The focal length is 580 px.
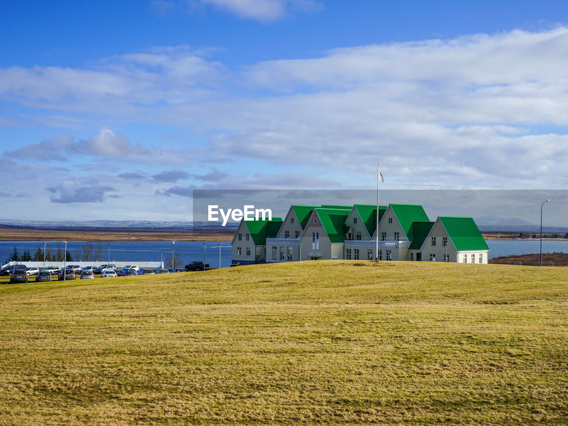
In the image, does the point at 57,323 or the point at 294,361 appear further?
the point at 57,323

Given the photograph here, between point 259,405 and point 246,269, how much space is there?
3581 centimetres

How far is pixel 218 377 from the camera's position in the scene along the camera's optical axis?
646 inches

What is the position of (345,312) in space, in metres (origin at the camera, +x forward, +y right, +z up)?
(26.78, 2.82, -4.56)

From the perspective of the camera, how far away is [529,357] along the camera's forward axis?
17.8 m

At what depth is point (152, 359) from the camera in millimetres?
18485

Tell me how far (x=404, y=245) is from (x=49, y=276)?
122 ft

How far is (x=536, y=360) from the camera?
17.5 m

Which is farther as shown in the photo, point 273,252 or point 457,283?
point 273,252

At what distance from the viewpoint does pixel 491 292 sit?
32.7 meters

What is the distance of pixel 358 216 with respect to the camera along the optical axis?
204 feet

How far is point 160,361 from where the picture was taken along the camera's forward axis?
18.2m

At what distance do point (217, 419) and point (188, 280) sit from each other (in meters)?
32.6

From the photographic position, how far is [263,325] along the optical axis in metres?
24.0

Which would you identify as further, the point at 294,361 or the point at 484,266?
the point at 484,266

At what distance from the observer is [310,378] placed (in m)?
16.0

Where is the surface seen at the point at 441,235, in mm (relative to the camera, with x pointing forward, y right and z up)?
(57498, 15674, -2277)

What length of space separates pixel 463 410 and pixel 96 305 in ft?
77.6

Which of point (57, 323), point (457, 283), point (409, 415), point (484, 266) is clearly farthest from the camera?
point (484, 266)

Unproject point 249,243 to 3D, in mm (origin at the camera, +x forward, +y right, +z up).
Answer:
(68456, -4018, -3575)

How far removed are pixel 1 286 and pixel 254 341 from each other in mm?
39193

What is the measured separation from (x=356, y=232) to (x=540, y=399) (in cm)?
4813

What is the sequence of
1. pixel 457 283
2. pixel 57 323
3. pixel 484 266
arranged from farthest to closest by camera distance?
pixel 484 266 > pixel 457 283 > pixel 57 323
